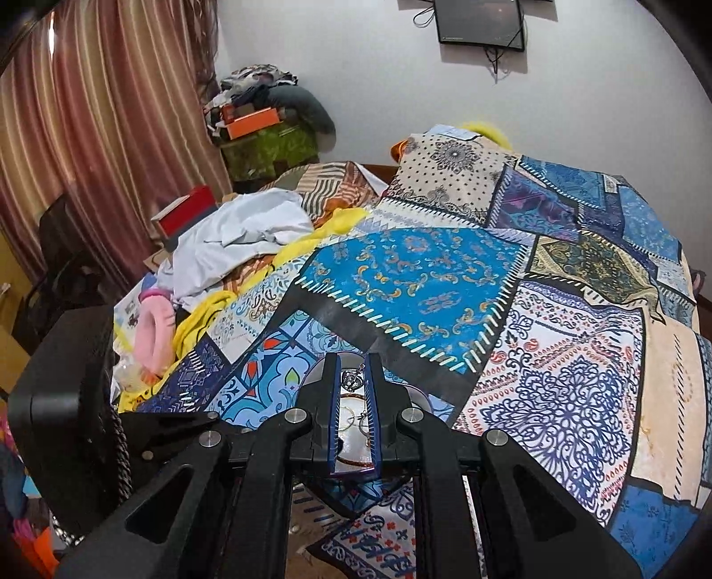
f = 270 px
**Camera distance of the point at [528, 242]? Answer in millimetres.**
Its depth is about 352 millimetres.

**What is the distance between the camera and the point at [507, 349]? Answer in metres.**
Around 0.221 metres.

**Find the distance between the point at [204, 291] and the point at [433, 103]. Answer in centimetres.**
Estimated: 135.3 centimetres.

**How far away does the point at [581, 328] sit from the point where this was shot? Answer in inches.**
8.0 inches from the camera.

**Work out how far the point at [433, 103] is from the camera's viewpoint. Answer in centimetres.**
111.3 centimetres, roughly.

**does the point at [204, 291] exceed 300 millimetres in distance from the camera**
Yes.

